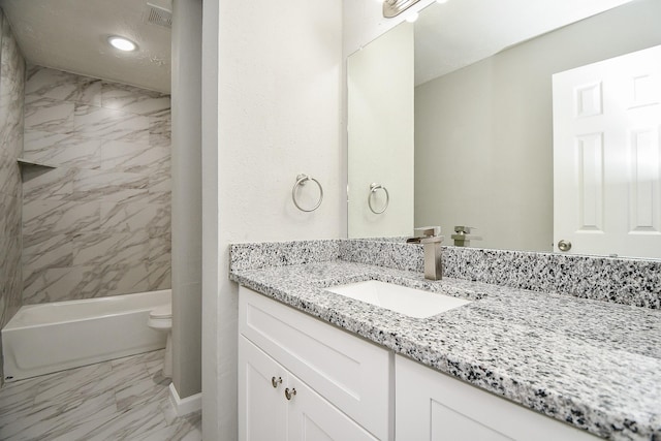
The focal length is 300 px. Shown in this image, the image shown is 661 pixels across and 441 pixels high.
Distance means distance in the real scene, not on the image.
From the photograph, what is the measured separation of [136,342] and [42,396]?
2.14ft

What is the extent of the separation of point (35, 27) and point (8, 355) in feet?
7.54

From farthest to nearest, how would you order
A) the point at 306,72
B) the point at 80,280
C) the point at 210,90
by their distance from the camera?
1. the point at 80,280
2. the point at 306,72
3. the point at 210,90

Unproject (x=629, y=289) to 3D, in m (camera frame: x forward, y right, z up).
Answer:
(0.77, 0.76, -0.17)

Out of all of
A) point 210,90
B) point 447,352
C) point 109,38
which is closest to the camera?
point 447,352

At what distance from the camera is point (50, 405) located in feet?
5.90

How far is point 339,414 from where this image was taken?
69cm

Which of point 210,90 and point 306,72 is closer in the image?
point 210,90

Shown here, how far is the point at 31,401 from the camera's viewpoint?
1.83 meters

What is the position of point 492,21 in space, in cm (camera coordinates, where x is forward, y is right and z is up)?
(108, 58, 71)

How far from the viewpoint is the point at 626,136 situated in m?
0.79

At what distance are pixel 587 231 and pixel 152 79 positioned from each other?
3.58 metres

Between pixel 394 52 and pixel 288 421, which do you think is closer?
pixel 288 421

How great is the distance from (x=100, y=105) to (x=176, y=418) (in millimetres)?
2937

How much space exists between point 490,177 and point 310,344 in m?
0.85

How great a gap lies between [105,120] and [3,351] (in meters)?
2.11

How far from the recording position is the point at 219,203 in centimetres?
121

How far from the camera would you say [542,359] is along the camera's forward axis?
0.46m

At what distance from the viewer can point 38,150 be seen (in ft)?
8.87

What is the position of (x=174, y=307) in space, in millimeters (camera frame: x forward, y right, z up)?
(1762, -909, -504)

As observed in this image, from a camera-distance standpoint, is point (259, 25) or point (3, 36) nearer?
point (259, 25)

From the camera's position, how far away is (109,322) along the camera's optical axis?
2402mm

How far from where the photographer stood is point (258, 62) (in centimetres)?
132
